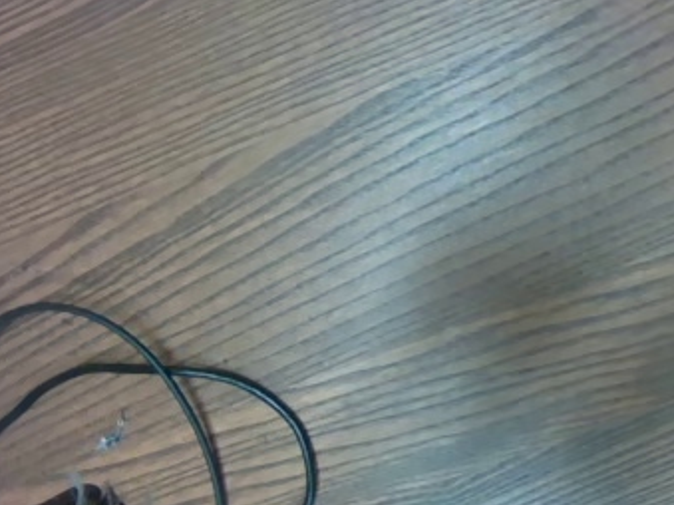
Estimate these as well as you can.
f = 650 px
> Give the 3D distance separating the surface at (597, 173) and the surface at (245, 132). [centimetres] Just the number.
17.4
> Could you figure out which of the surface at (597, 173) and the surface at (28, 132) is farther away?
surface at (28, 132)
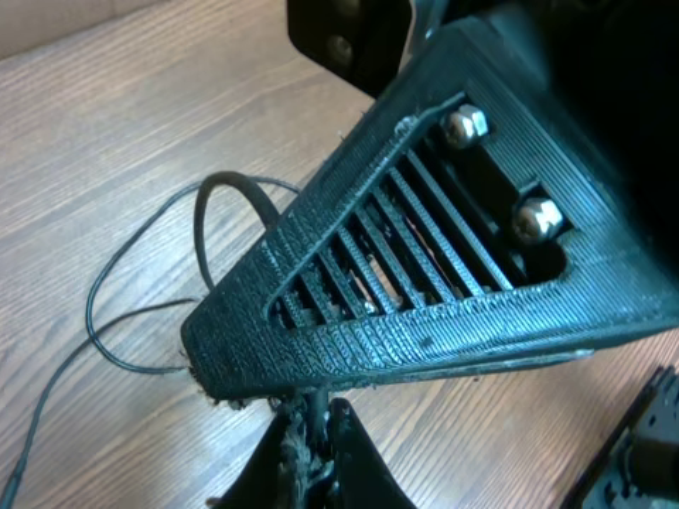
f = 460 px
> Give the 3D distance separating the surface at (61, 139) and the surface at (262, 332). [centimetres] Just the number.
47.2
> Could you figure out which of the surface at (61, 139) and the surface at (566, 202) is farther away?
surface at (61, 139)
